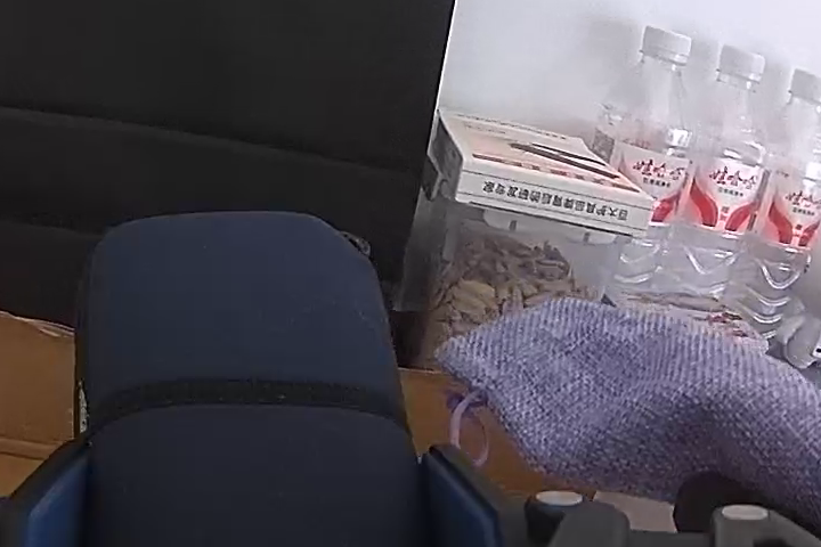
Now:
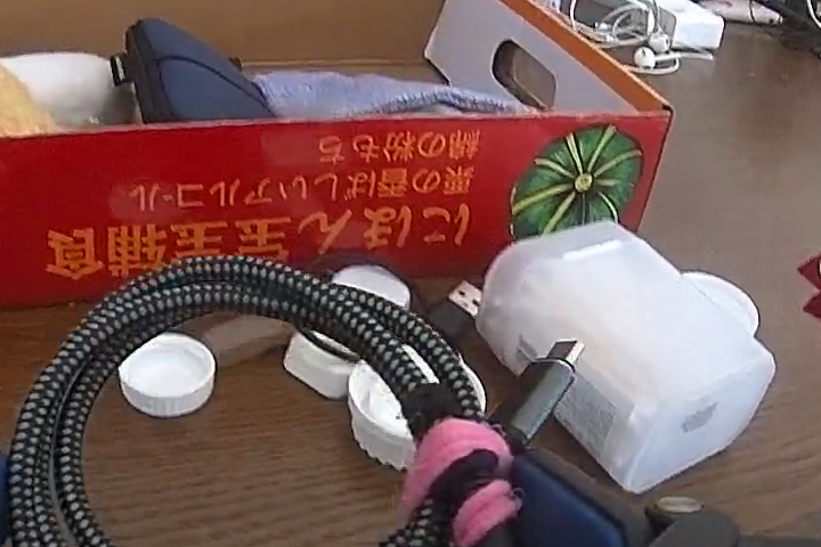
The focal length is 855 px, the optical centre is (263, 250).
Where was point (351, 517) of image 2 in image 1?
out of view
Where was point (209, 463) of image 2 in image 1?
out of view
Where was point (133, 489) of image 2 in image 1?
out of view
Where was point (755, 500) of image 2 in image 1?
out of view
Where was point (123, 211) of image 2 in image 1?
out of view
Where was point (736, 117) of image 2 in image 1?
out of view
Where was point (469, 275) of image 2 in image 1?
out of view
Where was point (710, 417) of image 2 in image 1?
out of view
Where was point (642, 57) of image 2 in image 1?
out of view
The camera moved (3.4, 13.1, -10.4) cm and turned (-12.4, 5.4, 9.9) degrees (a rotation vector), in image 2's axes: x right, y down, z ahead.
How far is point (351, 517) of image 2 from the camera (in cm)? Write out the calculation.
In image 1: out of view, so can't triangulate
Estimated depth ≈ 22.6 cm
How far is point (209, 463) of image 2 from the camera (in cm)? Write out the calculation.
In image 1: out of view, so can't triangulate
Estimated depth ≈ 24.2 cm
